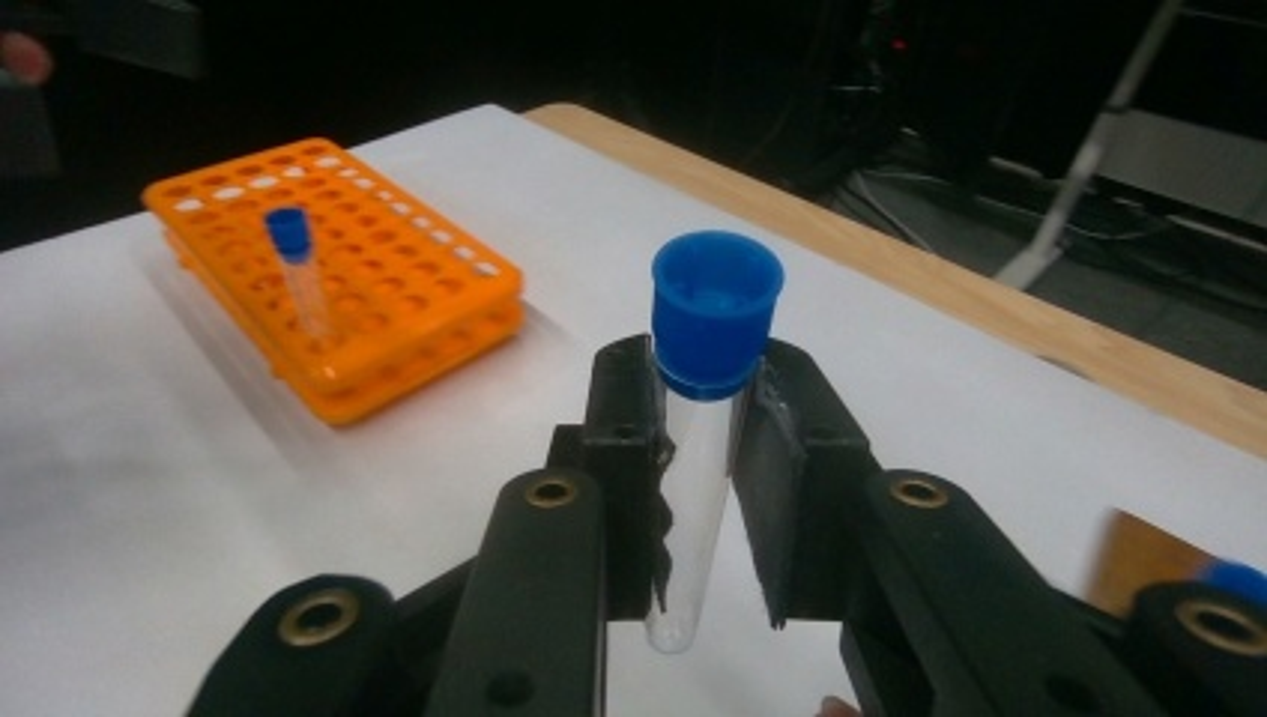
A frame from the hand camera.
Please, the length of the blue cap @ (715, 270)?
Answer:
2.0 cm.
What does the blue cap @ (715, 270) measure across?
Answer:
I'd say 1.3 cm.
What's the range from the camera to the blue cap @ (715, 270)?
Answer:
Roughly 7.4 cm.
